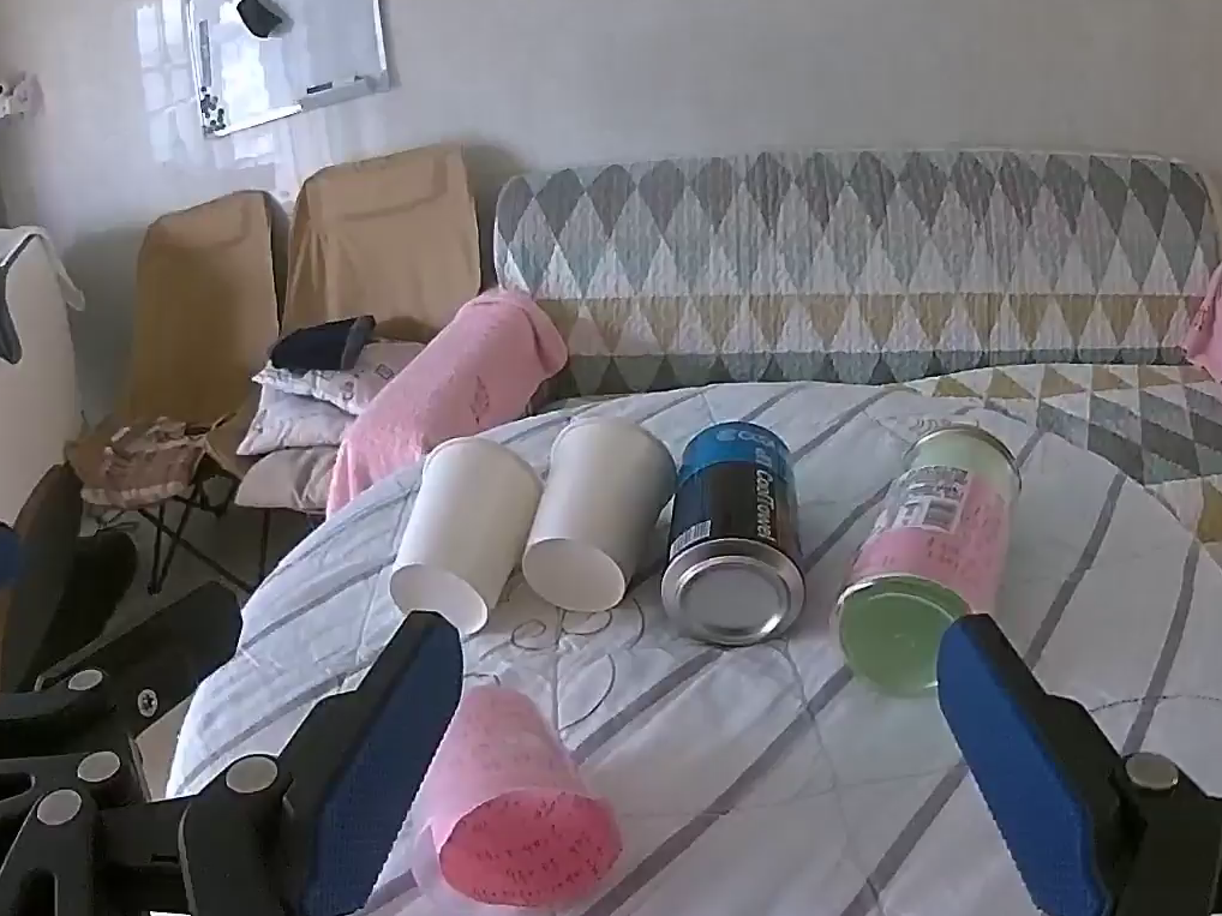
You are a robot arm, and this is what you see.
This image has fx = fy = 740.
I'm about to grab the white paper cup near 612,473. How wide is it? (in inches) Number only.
2.2
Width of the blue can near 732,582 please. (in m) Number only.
0.056
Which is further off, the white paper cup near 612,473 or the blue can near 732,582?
white paper cup
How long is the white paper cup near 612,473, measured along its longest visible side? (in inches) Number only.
4.1
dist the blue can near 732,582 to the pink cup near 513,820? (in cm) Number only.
14.4
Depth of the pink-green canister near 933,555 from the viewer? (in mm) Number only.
277
